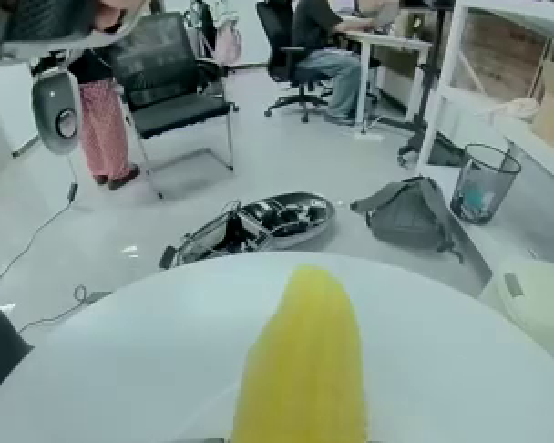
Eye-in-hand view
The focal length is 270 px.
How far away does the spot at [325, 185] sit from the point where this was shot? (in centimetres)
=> 158.8 cm
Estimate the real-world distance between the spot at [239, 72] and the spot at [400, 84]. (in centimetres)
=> 298.9 cm
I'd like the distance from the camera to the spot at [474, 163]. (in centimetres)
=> 89.8 cm
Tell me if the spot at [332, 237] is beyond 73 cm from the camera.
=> yes
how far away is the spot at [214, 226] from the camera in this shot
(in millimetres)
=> 1147 mm
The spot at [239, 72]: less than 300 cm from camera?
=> no
